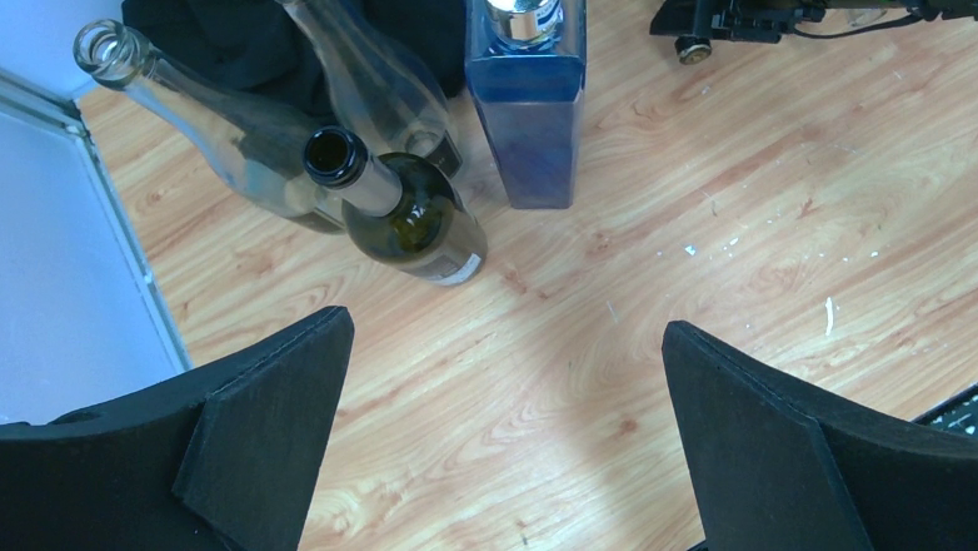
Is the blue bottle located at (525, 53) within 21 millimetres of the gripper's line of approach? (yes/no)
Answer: yes
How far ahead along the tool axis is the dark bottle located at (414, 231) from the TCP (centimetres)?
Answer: 14.3
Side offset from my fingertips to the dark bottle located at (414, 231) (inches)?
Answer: left 2.3
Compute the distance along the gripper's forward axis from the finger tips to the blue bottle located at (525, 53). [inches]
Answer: 6.2
